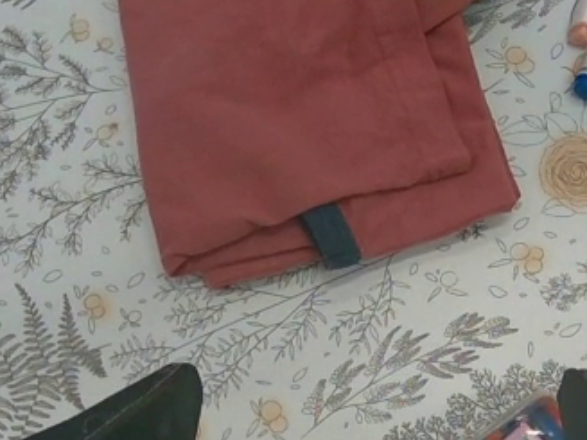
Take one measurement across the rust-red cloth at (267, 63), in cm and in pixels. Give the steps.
Real size ≈ 16.9 cm
Edges: (131, 86), (464, 30)
Size in the image = √((464 − 131)² + (86 − 30)²) = 338 px
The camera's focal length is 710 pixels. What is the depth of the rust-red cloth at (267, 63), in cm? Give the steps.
Distance = focal length × real size / size in the image = 710 × 16.9 / 338 = 35.5 cm
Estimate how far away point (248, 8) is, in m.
0.349
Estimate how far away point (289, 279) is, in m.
0.351
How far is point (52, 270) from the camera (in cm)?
36.3
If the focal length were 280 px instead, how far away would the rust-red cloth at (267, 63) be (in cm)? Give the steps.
Distance = focal length × real size / size in the image = 280 × 16.9 / 338 = 14.0 cm
